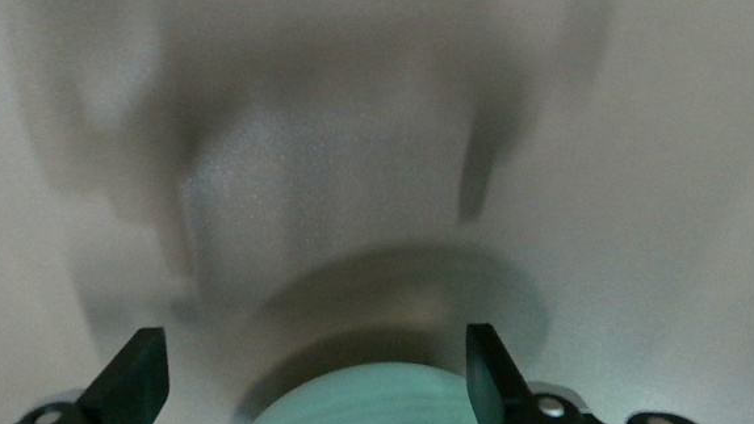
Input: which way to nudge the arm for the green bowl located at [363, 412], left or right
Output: right
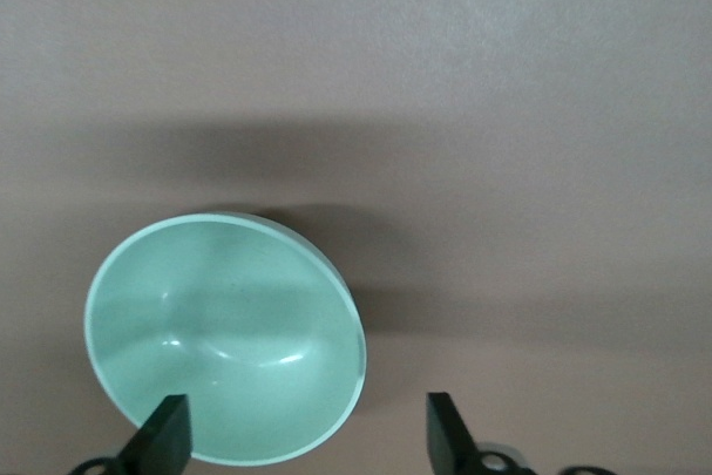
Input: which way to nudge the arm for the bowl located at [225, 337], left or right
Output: left
